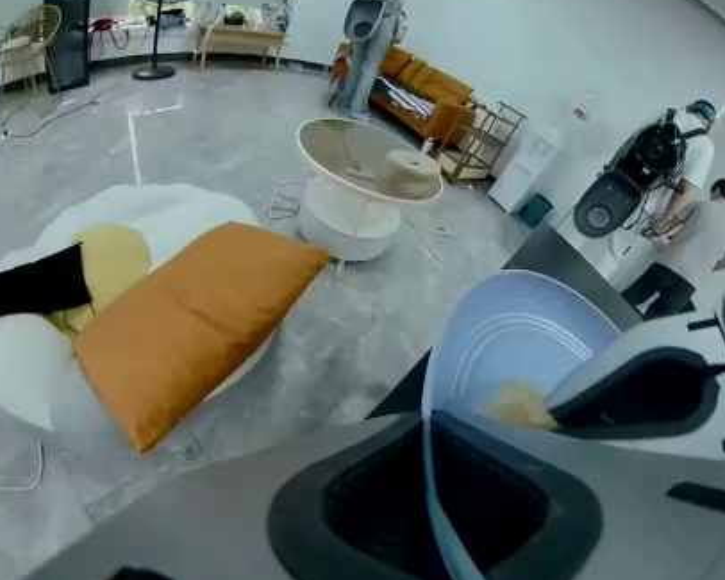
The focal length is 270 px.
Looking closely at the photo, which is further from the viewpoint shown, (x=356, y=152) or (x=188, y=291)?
(x=356, y=152)

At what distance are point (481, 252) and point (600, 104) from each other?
1.814m

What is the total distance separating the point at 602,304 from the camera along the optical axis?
0.274 meters

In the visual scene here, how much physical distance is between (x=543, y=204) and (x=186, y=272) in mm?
2650

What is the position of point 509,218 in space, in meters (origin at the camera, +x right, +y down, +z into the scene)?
(1.305, -0.653, 2.127)

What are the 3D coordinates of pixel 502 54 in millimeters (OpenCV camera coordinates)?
(1226, -2282, 1820)

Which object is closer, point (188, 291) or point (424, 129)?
point (188, 291)

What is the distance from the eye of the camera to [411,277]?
128.1 cm

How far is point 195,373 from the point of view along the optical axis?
429mm

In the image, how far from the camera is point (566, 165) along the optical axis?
1.867 meters

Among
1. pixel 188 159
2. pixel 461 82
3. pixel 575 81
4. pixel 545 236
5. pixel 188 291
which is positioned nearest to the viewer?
pixel 545 236

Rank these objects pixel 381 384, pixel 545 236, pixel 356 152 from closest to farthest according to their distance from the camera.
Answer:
pixel 545 236 → pixel 381 384 → pixel 356 152

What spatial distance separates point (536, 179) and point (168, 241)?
8.246 ft

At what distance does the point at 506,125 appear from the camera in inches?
82.75

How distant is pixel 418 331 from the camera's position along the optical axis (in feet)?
3.622

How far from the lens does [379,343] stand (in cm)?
101.6

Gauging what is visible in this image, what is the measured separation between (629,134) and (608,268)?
124.3 centimetres

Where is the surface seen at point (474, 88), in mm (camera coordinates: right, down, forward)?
(1045, -2067, 2167)

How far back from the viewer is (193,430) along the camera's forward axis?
2.176ft

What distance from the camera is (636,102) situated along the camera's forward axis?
120.5 cm

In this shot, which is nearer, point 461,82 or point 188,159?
point 188,159

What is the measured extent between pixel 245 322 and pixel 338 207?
615 millimetres

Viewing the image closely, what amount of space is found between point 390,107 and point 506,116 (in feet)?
3.748
